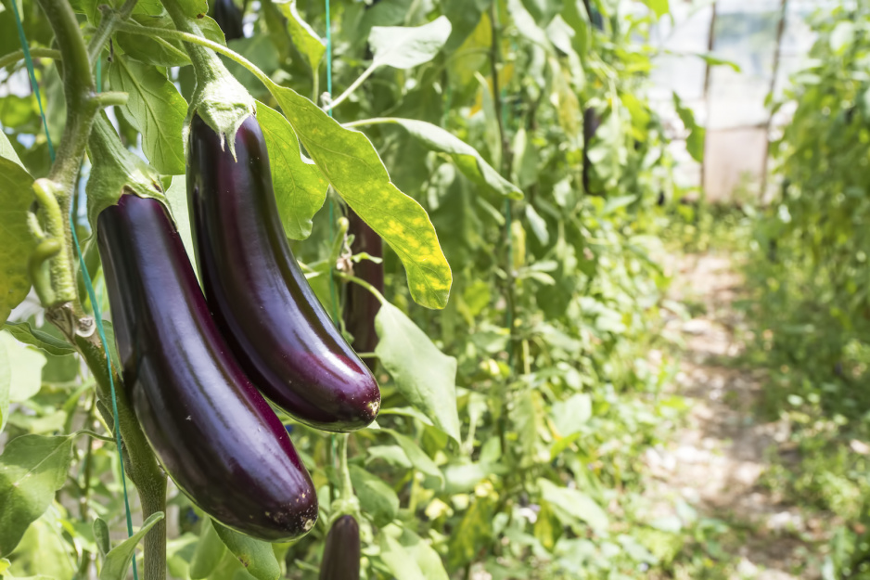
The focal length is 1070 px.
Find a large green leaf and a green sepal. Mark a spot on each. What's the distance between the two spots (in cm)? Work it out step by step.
Large green leaf: pixel (371, 195), depth ≈ 64.4 cm
Green sepal: pixel (116, 172), depth ≈ 57.3 cm
Gap across the image ≈ 13.3 cm
Depth gap = 64.4 − 57.3 = 7.1 cm
Total distance = √(gap across the image² + depth gap²) = √(13.3² + 7.1²) = 15.1 cm
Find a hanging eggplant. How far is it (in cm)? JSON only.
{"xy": [195, 383], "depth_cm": 54.8}
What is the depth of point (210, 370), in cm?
55.5
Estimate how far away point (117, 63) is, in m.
0.686
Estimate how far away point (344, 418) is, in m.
0.600
